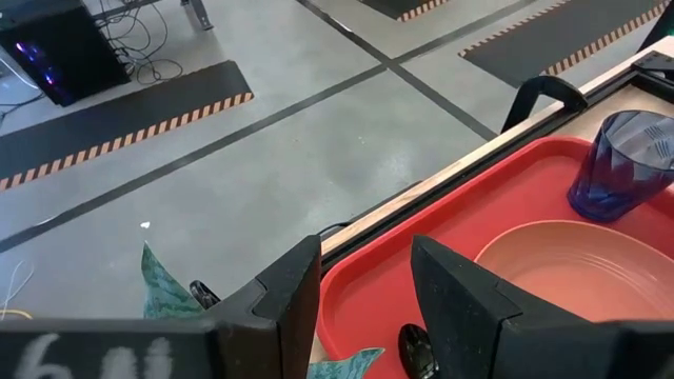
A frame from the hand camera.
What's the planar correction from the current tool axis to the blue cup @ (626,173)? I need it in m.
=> right 0.289 meters and down 0.046 meters
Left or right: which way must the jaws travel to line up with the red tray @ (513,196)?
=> right
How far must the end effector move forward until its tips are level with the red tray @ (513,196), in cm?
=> about 33.2 centimeters
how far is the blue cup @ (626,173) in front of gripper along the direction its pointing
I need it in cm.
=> about 24.3 centimeters
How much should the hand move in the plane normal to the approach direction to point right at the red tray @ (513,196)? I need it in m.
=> right 0.222 meters and down 0.105 meters
